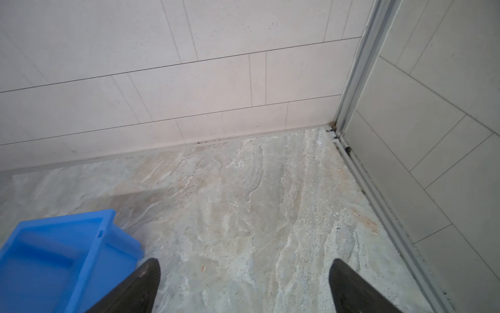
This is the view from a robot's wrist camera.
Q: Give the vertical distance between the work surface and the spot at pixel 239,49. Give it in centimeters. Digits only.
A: 20.9
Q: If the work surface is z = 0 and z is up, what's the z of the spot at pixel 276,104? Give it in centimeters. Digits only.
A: 7.4
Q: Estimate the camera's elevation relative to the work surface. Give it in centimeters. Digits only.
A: 34.2
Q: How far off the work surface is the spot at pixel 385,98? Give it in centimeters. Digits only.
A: 11.7
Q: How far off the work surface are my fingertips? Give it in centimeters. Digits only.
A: 23.7
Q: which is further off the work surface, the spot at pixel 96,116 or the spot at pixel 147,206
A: spot at pixel 96,116
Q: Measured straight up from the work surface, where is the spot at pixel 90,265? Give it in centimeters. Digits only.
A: 10.9
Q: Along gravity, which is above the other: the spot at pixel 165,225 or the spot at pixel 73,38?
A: spot at pixel 73,38
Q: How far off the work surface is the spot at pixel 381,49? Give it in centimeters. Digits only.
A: 18.2
